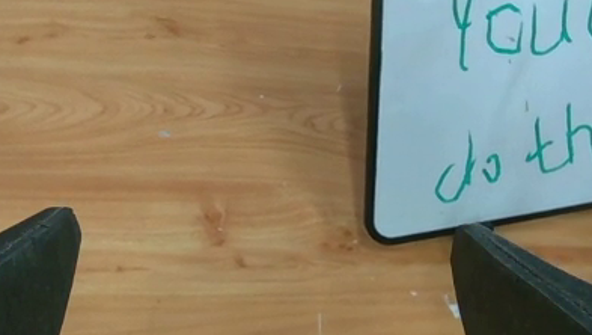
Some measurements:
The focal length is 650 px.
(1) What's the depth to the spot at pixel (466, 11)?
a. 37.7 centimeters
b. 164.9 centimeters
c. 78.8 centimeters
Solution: a
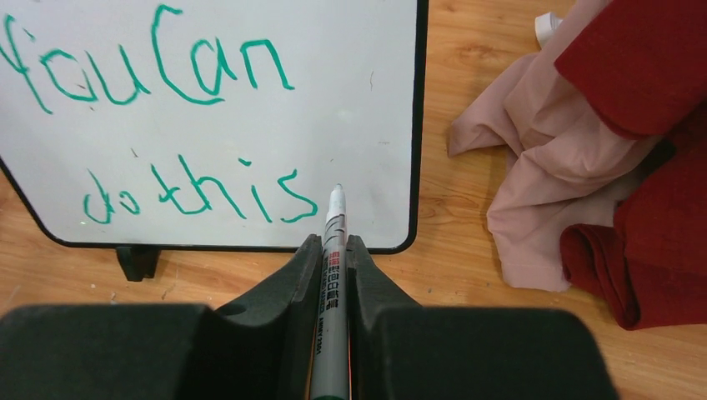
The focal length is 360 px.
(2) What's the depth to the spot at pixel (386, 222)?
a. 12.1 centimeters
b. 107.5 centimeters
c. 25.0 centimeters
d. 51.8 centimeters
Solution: c
